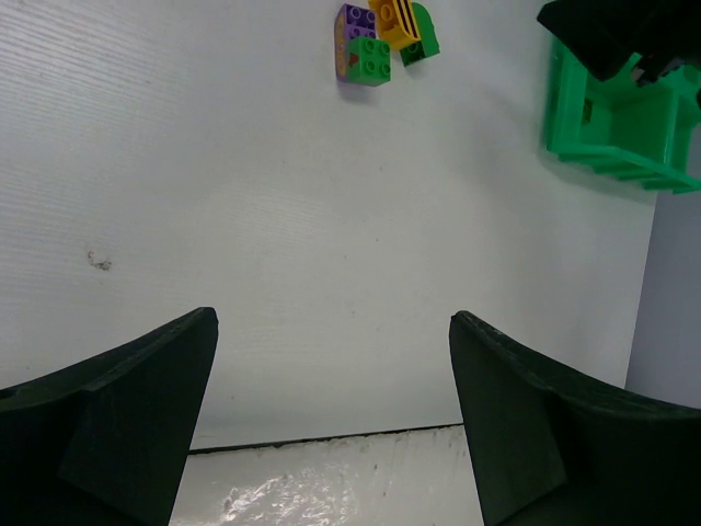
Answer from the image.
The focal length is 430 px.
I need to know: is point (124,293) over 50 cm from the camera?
no
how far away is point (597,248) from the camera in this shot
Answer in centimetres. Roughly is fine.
63 cm
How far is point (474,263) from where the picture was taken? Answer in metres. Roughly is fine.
0.49 m
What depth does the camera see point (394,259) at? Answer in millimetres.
425 mm
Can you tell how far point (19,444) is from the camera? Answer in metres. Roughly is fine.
0.06 m
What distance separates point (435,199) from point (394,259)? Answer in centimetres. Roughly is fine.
8 cm
